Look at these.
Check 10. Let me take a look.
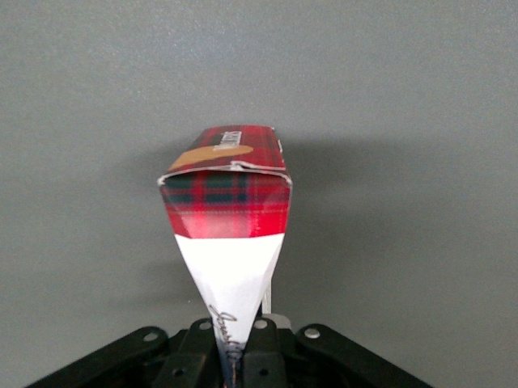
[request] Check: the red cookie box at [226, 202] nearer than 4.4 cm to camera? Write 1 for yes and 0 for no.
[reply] 0
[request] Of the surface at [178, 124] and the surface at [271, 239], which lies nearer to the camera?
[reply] the surface at [271, 239]
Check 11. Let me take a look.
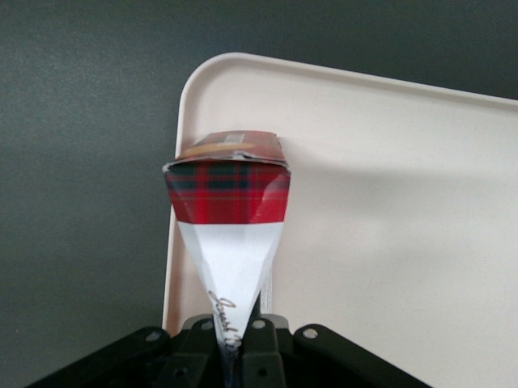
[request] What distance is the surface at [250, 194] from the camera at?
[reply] 10.3 cm
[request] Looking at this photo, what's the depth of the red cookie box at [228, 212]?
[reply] 10.3 cm
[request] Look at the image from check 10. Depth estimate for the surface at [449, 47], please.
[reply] 18.1 cm
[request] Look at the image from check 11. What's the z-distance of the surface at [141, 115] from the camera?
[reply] 19.4 cm
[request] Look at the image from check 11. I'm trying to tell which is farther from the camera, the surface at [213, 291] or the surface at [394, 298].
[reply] the surface at [394, 298]
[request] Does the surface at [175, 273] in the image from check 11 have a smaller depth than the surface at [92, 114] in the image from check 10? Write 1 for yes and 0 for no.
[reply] 0
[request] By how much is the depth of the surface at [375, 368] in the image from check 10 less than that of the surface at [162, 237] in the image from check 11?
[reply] 11.9 cm
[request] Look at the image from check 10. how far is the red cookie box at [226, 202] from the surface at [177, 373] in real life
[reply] 5.0 cm
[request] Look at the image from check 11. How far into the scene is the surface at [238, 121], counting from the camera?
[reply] 20.0 cm
